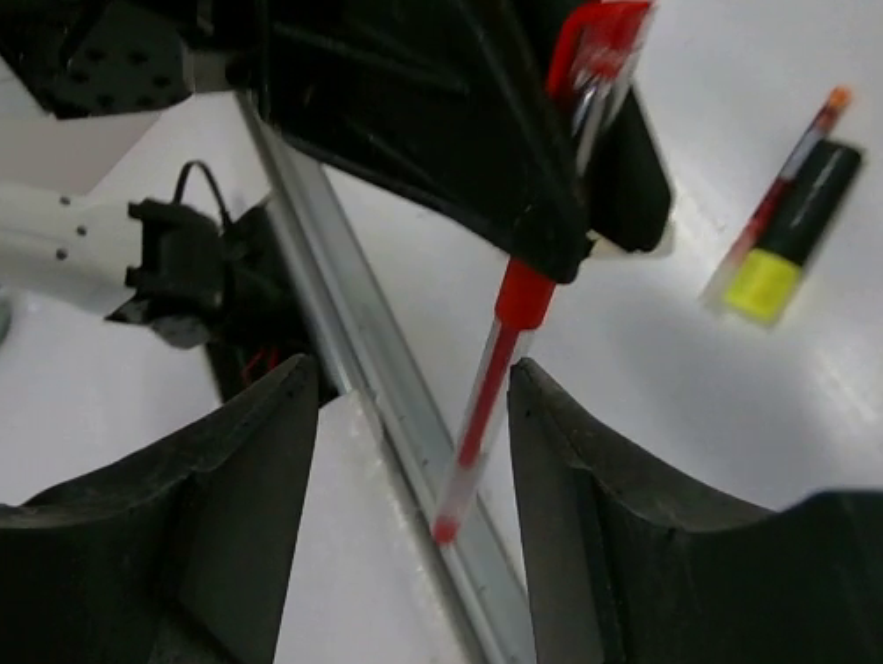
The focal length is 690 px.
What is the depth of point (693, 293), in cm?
39.9
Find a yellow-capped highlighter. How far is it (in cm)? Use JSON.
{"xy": [764, 284], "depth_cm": 36.6}
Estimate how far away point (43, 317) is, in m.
0.775
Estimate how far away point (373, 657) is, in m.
0.440
